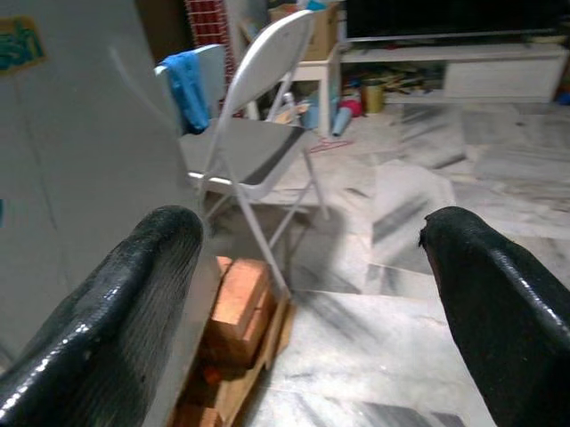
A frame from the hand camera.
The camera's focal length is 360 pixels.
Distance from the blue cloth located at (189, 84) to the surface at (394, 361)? 93.9 cm
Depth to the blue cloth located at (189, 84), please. 104.8 cm
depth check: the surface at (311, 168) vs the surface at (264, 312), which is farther The surface at (311, 168)
